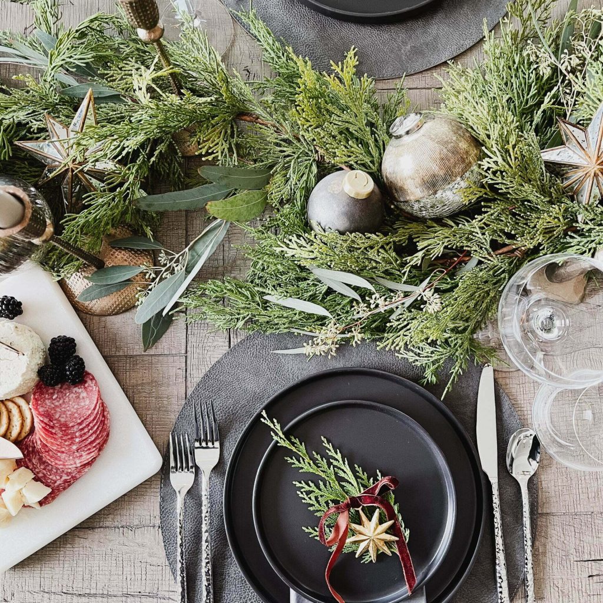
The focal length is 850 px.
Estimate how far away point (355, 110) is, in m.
0.846
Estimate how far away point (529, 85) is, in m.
0.883
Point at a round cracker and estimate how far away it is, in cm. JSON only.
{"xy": [25, 416], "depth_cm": 90.1}
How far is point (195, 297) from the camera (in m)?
0.929
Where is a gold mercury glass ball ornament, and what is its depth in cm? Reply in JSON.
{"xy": [430, 165], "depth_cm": 81.5}
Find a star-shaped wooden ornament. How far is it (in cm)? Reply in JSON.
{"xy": [67, 157], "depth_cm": 87.0}
